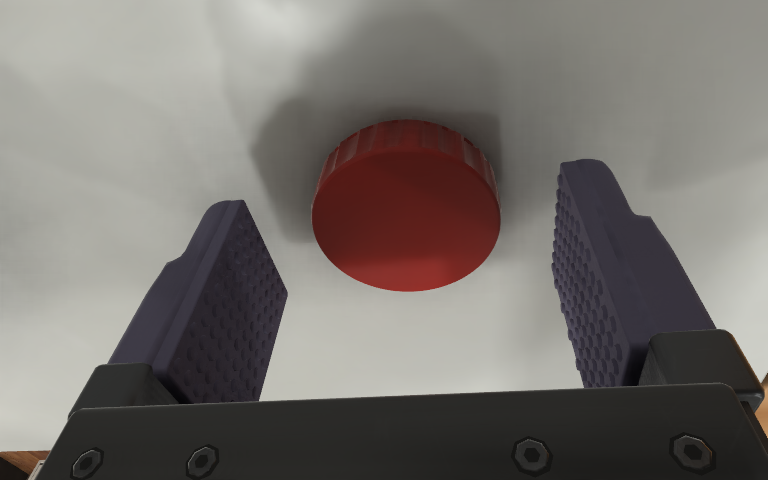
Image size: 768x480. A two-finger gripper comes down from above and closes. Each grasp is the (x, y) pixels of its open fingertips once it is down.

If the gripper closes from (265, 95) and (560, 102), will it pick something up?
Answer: No

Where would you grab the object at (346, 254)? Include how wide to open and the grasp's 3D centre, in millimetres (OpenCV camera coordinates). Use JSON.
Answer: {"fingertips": [[283, 198], [531, 208]], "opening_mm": 74, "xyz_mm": [7, -11, 144]}

